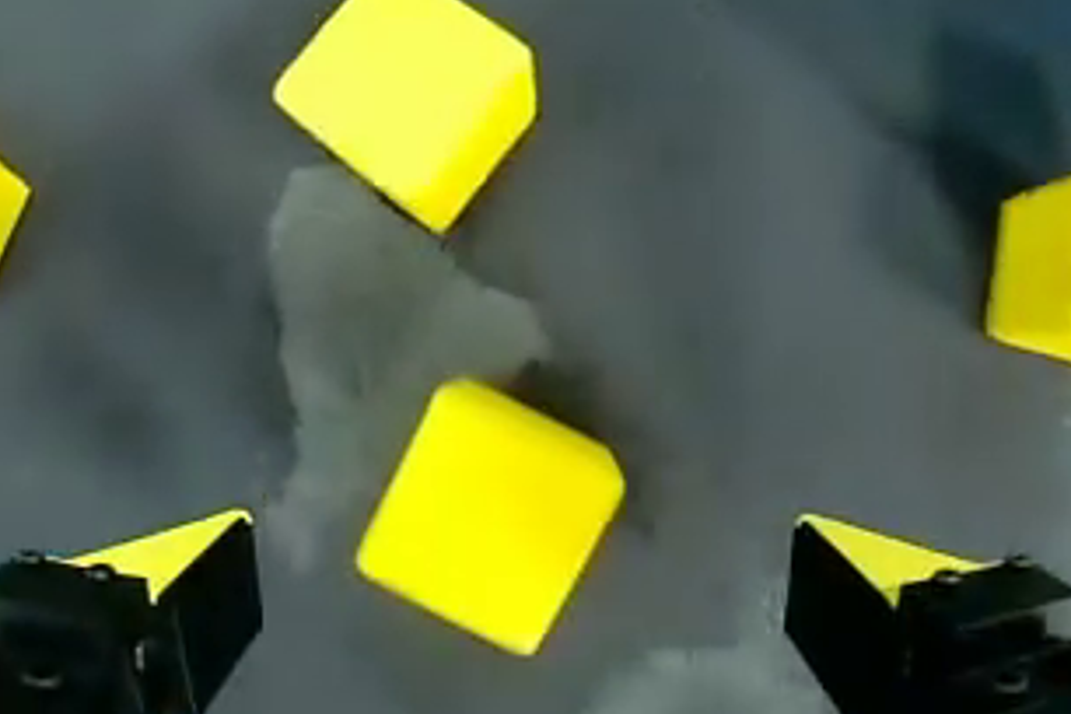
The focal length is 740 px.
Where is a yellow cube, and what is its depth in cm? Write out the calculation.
Location: (411, 85)
Edges: (351, 169), (475, 12)
Span in the image = sqrt((475 - 351)^2 + (169 - 12)^2) = 200 px
True span: about 3.1 cm
Distance from the camera = focal length * true span / span in the image = 740 * 3.1 / 200 = 11.5 cm
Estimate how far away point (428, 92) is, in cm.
10.9
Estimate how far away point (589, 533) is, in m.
0.10
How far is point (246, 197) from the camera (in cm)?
13.8
